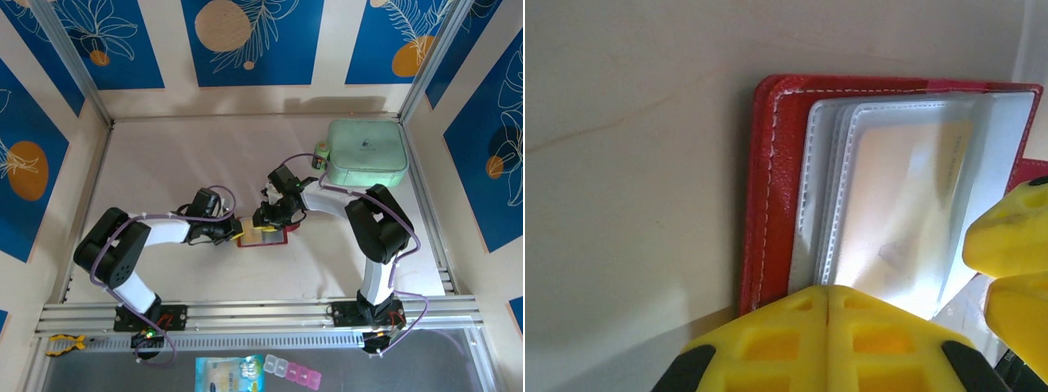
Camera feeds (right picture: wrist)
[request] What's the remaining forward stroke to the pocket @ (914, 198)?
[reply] Around 32 mm to go.
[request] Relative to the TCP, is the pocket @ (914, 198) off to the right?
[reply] yes
